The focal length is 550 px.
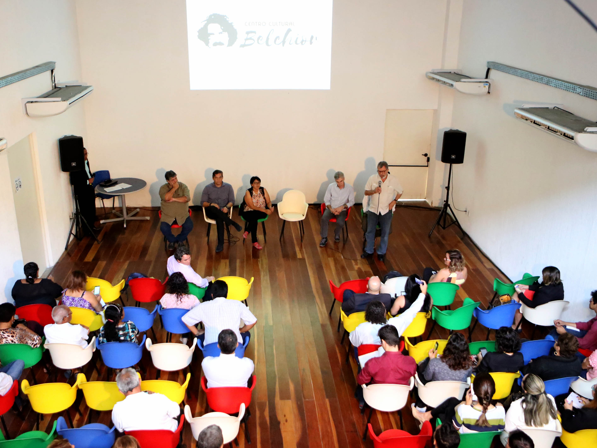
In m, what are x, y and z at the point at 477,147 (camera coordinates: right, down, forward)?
(2.90, -1.23, 8.95)

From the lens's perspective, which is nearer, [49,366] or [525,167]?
[49,366]

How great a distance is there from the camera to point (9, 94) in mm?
6332

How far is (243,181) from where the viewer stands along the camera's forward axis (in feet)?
34.4

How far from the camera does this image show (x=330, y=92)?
10141mm

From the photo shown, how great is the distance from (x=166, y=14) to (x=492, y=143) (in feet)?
19.3

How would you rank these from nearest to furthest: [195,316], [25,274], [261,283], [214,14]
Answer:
[195,316] → [25,274] → [261,283] → [214,14]

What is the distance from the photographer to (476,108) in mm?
9094

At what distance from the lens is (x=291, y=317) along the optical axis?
687cm

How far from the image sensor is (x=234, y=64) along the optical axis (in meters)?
9.88

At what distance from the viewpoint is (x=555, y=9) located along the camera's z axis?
6645 millimetres

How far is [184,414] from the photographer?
4.41m

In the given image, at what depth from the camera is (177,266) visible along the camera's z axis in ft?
20.5

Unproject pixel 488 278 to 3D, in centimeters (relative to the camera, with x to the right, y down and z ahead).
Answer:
(273, 78, 796)

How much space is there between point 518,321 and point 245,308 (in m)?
3.14

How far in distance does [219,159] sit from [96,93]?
2490 millimetres

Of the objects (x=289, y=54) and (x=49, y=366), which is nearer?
(x=49, y=366)

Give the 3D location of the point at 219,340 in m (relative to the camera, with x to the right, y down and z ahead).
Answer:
(-0.66, 0.98, 4.55)

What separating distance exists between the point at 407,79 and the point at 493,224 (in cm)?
337

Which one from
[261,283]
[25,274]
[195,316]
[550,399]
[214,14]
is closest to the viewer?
[550,399]

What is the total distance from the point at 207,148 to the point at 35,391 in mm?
6556

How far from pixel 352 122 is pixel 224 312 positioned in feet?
19.8
